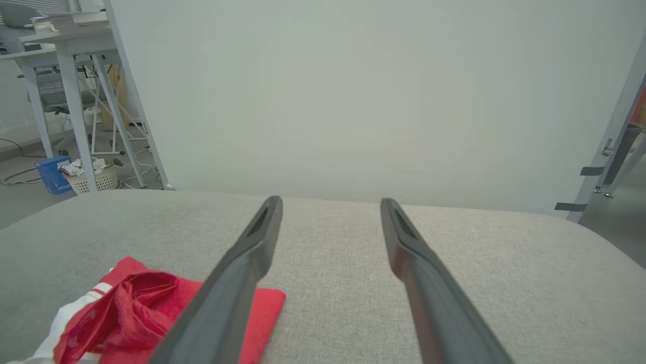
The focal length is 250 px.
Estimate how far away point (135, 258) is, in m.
0.335
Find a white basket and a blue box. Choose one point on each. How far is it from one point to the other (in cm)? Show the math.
White basket: at (106, 177), depth ≈ 136.8 cm
Blue box: at (57, 185), depth ≈ 145.8 cm
Gap in the image plane ≈ 41.6 cm
Depth gap = 145.8 − 136.8 = 9.0 cm
Distance = √(gap in the image plane² + depth gap²) = √(41.6² + 9.0²) = 42.6 cm
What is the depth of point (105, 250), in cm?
35.3
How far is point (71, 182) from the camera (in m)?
1.324
